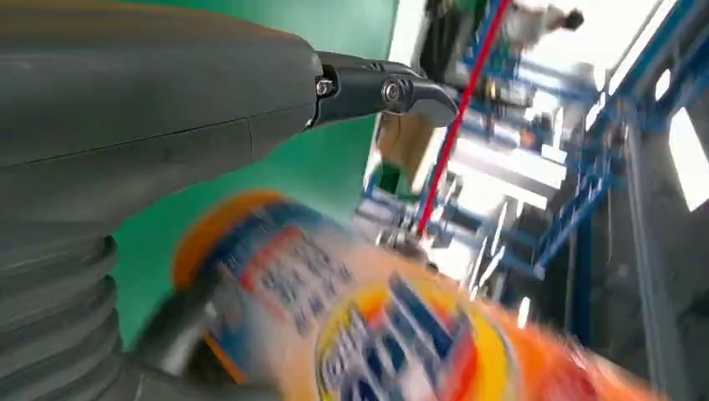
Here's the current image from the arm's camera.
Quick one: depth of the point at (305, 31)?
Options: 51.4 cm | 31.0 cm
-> 51.4 cm
